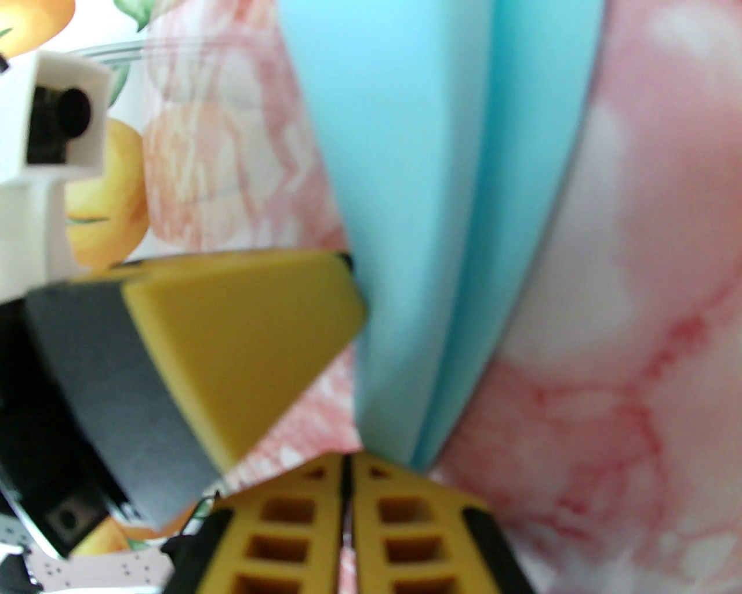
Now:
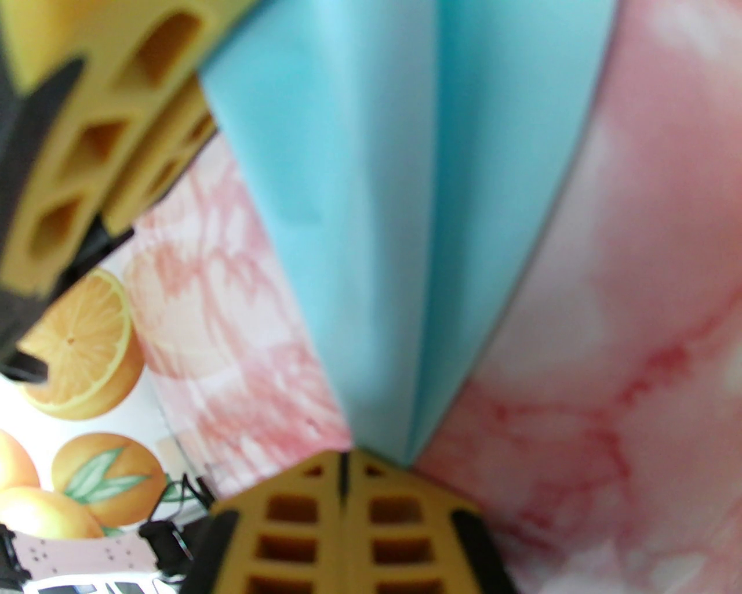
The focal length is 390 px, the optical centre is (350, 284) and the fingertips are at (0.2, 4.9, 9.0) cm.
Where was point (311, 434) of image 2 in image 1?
[353, 437]
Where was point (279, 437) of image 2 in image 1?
[321, 443]
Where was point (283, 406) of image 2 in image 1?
[328, 413]
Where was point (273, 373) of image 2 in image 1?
[321, 379]
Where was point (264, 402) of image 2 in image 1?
[309, 410]
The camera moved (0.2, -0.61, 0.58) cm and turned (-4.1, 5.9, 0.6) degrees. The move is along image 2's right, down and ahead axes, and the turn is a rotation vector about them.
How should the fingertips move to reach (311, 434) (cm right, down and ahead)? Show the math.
Match in image 1: (353, 437)
Lens distortion: small
Without the rotation = (353, 437) rotated by (4.1, -5.9, -0.6) degrees = (315, 406)
Parallax in y = 406 - 434 = -28 px
Pixels from centre = 406 - 284 = 122 px
Depth = (focal length * move down - pixels from centre * move ahead) / parallax = (390 * (-0.61) - 122 * 0.58) / (-28) = (-237.9 - 70.76) / (-28) = -308.66 / (-28) = 11.0 cm
Right of the camera ≈ -1.2 cm
Down from the camera ≈ 4.5 cm
From the fingertips = (right, down, depth) - fingertips = (-1.2, 4.5, 11.0) - (0.2, 4.9, 9.0) = (-1.4, -0.4, 2.0) cm
Between the fingers? no
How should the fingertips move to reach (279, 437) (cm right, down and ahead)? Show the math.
Match in image 1: (321, 443)
Lens distortion: small
Without the rotation = (321, 443) rotated by (4.1, -5.9, -0.6) degrees = (283, 414)
Parallax in y = 414 - 437 = -23 px
Pixels from centre = 414 - 284 = 130 px
Depth = (focal length * move down - pixels from centre * move ahead) / parallax = (390 * (-0.61) - 130 * 0.58) / (-23) = (-237.9 - 75.4) / (-23) = -313.3 / (-23) = 13.6 cm
Right of the camera ≈ -2.7 cm
Down from the camera ≈ 5.7 cm
From the fingertips = (right, down, depth) - fingertips = (-2.7, 5.7, 13.6) - (0.2, 4.9, 9.0) = (-2.9, 0.8, 4.6) cm
Between the fingers? no
